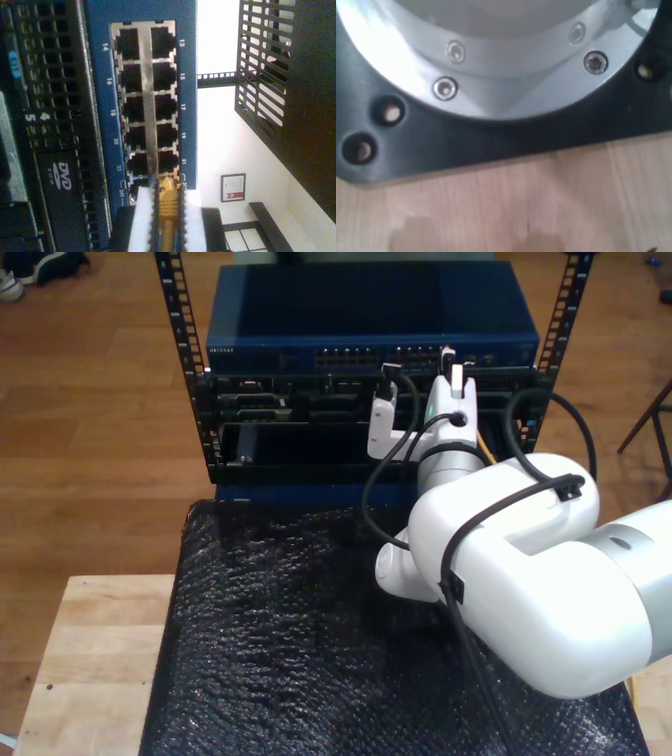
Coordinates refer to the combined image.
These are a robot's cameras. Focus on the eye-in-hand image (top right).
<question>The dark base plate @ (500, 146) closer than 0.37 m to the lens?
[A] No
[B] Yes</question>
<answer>[B] Yes</answer>
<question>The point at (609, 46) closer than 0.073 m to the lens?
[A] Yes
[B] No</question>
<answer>[B] No</answer>
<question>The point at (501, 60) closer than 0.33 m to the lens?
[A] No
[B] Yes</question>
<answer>[B] Yes</answer>
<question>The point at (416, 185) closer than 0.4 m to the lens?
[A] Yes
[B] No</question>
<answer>[A] Yes</answer>
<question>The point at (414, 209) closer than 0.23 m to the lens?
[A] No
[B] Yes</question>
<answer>[B] Yes</answer>
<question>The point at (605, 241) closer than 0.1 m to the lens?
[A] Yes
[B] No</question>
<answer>[B] No</answer>
